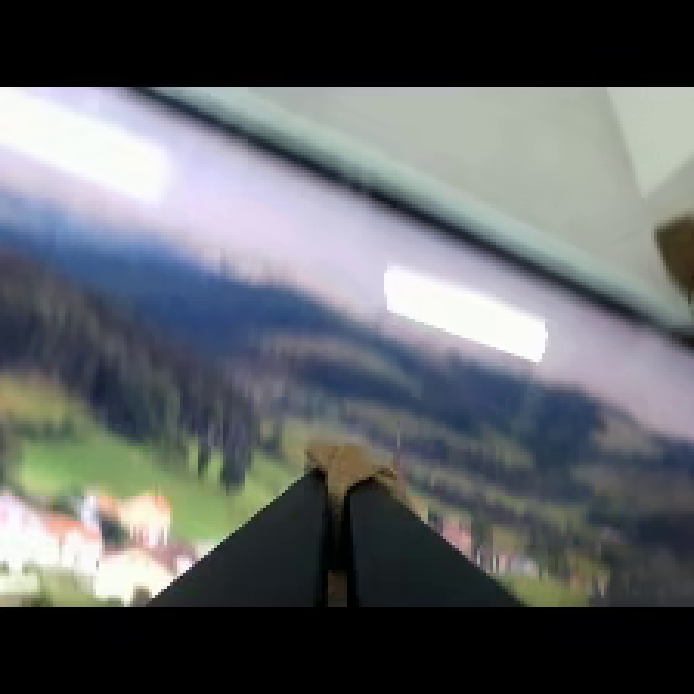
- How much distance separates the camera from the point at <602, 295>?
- 121 cm
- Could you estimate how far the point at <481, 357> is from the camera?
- 98 cm
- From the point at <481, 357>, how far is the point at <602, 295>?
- 35 cm
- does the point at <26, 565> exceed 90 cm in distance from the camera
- no
